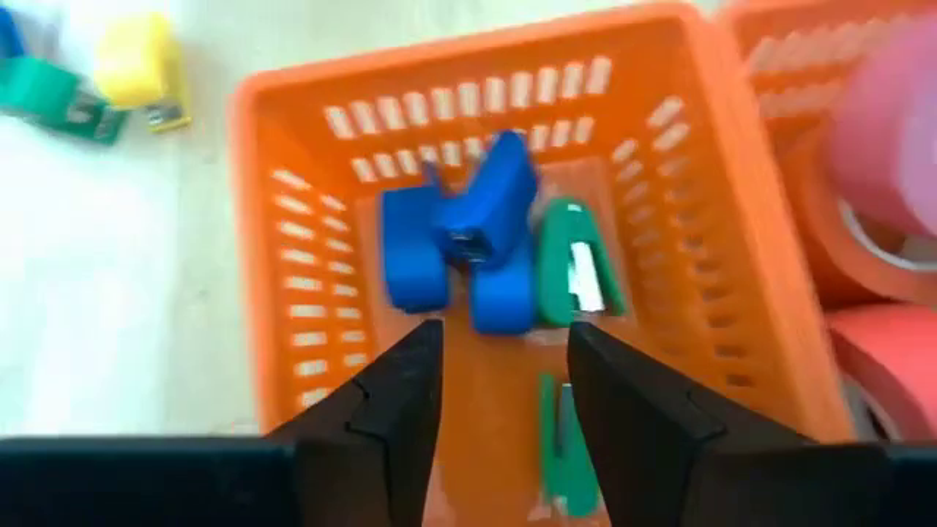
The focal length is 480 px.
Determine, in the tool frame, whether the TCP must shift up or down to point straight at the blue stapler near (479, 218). up
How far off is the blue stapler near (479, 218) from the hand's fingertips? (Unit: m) 0.034
